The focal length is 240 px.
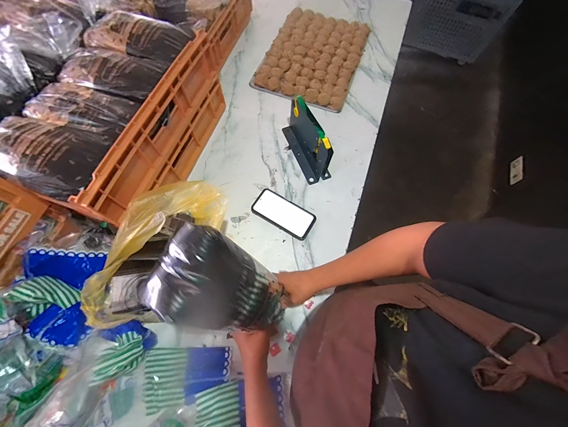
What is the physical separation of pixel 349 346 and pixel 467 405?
107 mm

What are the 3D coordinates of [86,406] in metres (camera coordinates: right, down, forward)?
(-0.387, 0.377, 0.467)

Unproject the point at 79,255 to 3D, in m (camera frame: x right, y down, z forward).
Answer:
(-0.443, 0.091, 0.517)

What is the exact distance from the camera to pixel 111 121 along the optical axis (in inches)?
18.56

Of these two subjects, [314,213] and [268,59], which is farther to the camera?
[268,59]

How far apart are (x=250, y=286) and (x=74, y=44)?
2.159 feet

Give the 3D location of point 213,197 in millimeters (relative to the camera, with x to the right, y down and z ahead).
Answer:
(-140, -33, 473)

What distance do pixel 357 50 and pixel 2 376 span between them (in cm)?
125.9

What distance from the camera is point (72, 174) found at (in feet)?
1.364

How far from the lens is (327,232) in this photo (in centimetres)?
64.7

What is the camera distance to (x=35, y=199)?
49.3 centimetres

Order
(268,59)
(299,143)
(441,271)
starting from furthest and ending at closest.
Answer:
(268,59), (299,143), (441,271)

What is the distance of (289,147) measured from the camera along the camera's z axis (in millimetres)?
738

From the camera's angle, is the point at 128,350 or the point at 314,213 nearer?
the point at 128,350

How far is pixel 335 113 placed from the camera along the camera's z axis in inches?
30.99

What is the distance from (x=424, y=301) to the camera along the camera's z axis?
243 mm

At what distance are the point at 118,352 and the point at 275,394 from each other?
31.5 centimetres

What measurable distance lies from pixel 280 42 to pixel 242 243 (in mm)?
772

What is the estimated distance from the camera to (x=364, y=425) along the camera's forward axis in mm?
208

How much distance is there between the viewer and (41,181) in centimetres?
40.6

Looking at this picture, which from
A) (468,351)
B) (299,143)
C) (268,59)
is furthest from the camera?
(268,59)

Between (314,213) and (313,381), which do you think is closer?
(313,381)

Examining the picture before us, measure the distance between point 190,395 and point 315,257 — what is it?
393mm
